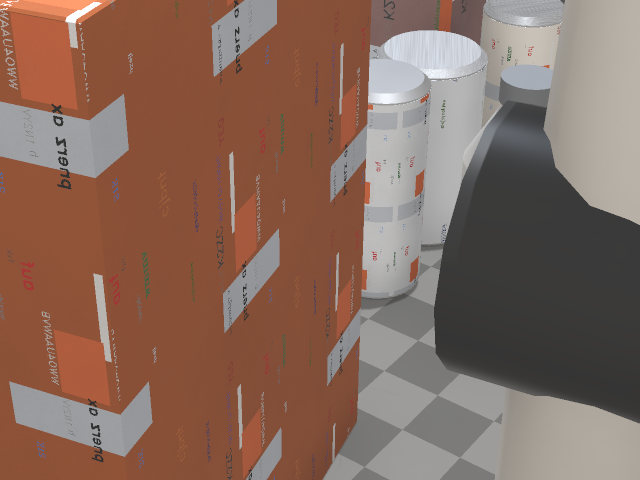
Input: Which one is less deep in the scene, the can near (394,177) or pixel (185,417)?
[A] the can near (394,177)
[B] pixel (185,417)
Output: [B]
Input: How far back is pixel (427,237) relative to pixel (256,439), as seen by the camera?
[A] 23.6 in
[B] 10.6 in
[C] 15.8 in
[D] 7.1 in
Output: [B]
Input: Compare the depth of pixel (379,34) and pixel (465,336); which is closer to the camera?
[A] pixel (465,336)
[B] pixel (379,34)
Output: [A]
